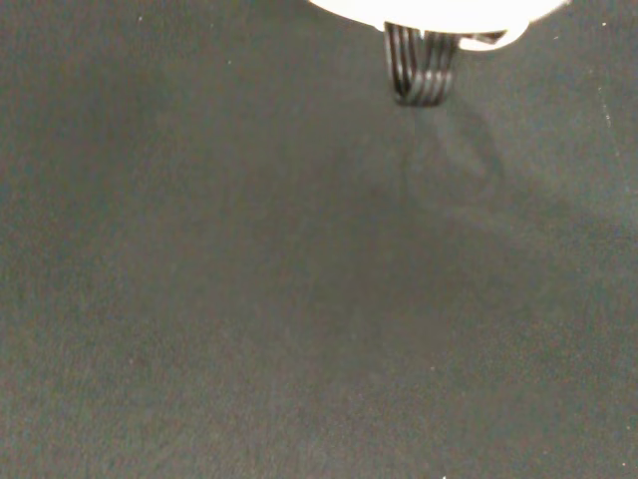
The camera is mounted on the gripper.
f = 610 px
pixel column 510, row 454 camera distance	23.8 cm
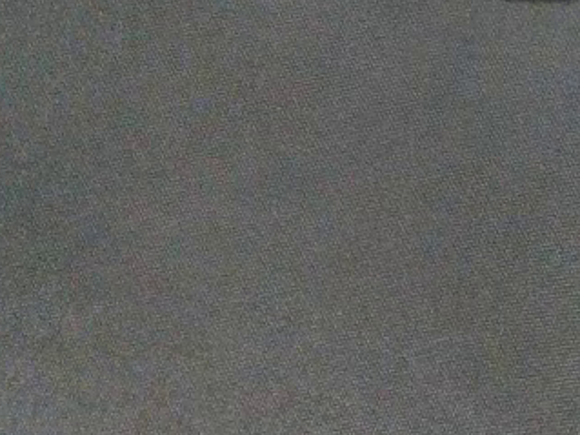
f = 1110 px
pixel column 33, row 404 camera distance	23.1 cm
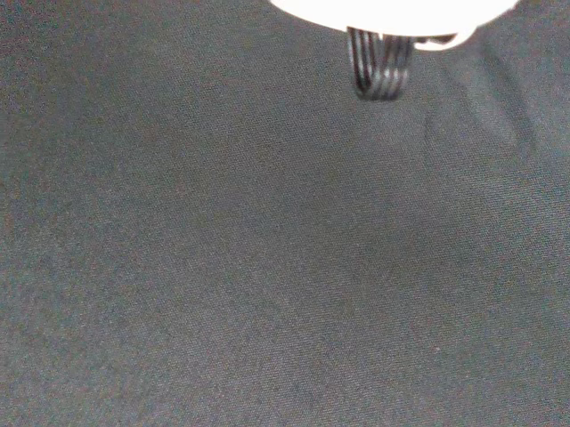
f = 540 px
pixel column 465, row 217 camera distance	20.7 cm
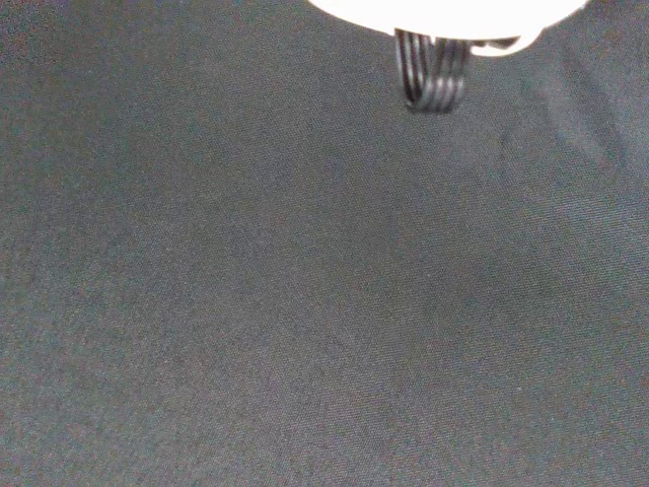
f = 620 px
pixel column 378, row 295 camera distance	21.2 cm
